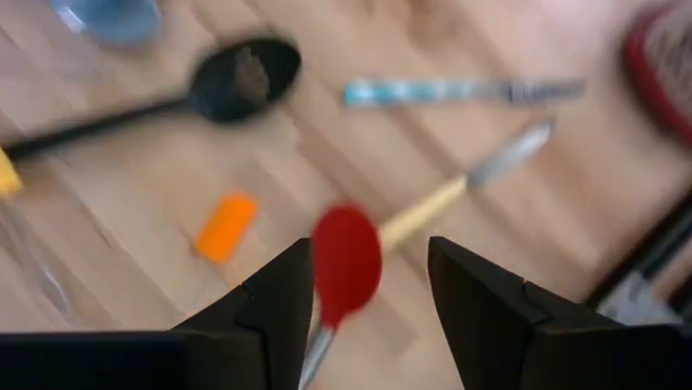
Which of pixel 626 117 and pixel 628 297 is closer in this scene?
pixel 628 297

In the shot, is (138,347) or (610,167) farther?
(610,167)

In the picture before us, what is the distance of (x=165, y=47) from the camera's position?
314 millimetres

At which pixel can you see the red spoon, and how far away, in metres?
(345, 263), 0.310 metres

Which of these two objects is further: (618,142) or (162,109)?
(618,142)

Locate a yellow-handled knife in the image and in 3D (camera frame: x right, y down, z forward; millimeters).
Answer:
(462, 188), at (104, -6, 323)

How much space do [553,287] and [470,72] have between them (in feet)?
0.679

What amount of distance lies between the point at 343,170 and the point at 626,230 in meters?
0.265

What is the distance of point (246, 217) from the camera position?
0.306 metres

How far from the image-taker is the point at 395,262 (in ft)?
1.034

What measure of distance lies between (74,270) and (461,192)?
337mm

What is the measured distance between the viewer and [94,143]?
30.5cm

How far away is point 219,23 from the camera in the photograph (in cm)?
31.9

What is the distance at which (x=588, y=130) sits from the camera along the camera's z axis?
33.3 centimetres

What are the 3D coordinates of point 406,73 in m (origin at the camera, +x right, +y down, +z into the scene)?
(0.055, -0.109, 0.327)

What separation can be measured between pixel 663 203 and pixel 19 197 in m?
0.568

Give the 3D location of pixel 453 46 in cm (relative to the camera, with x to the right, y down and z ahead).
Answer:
(9.8, -13.7, 33.1)

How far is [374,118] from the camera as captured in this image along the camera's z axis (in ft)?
1.058

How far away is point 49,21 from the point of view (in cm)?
30.8
